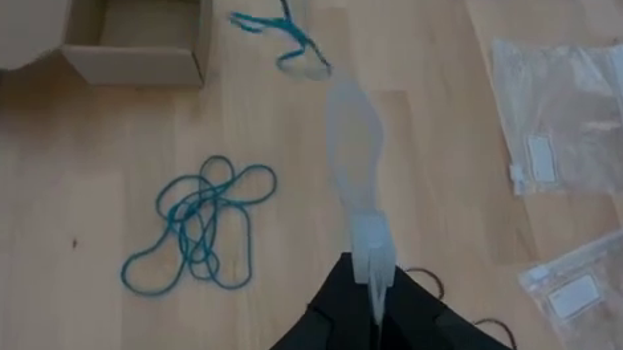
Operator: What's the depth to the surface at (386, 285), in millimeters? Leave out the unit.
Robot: 85
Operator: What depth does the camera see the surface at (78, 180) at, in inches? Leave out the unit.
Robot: 14.4
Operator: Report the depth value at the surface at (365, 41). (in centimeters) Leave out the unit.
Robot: 42.8
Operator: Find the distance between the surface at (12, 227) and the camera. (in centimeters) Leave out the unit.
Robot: 34.9
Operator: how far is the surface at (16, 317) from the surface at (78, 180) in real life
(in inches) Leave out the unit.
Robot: 4.5
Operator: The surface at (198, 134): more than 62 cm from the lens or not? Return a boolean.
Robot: False
